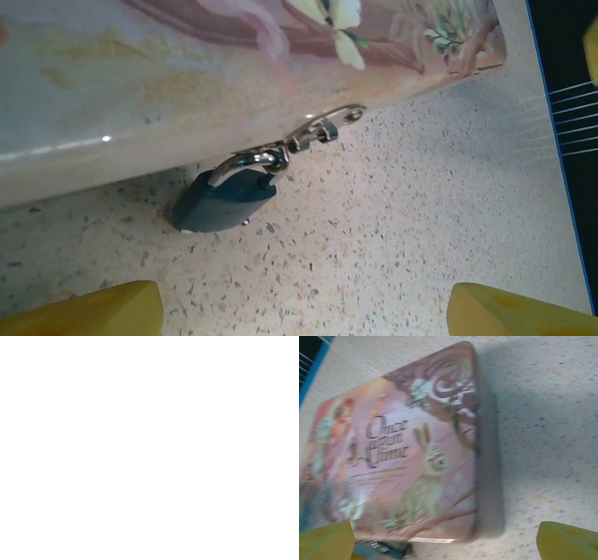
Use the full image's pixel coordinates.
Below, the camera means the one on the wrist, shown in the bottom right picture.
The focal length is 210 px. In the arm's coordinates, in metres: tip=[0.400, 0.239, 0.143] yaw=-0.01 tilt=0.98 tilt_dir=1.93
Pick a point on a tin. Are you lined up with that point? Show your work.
Tin: at (404, 460)
Spot straight below the gripper: (481, 537)
Error right in the image: about -0.062 m
Error up in the image: about 0.064 m
Image right, in the arm's axes = (cos(yaw), sin(yaw)) = (cos(-0.01), sin(-0.01)) = (1.000, -0.010)
Image up, in the arm's axes = (-sin(yaw), cos(yaw)) = (0.010, 1.000)
Move = error right * image right + error up * image up = -0.062 * (1.000, -0.010) + 0.064 * (0.010, 1.000) = (-0.061, 0.065) m
Target = tip + move = (0.400, 0.239) + (-0.061, 0.065) = (0.339, 0.304) m
Length of the move = sqrt((-0.061)^2 + 0.065^2) = 0.089 m
Lined up (within 0.02 m)? 0.089 >= 0.02, so no
